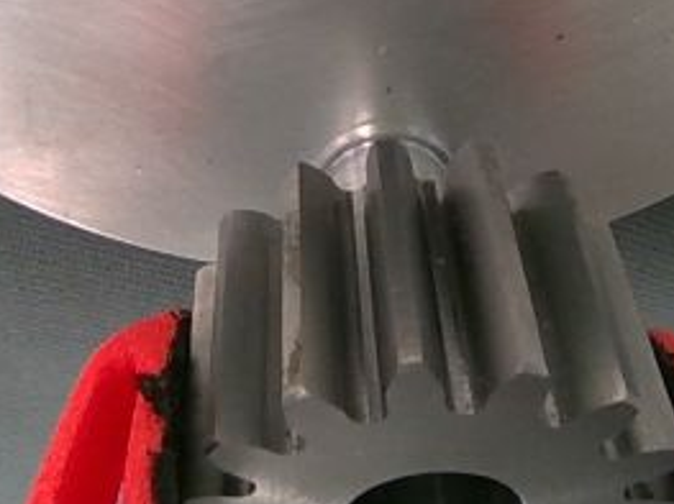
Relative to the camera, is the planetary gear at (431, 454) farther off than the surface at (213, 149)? Nope.
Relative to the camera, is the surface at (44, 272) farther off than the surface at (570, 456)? Yep.
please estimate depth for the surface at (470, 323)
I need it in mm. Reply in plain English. It's roughly 78mm from the lens.
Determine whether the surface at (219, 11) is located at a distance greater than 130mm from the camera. Nope.
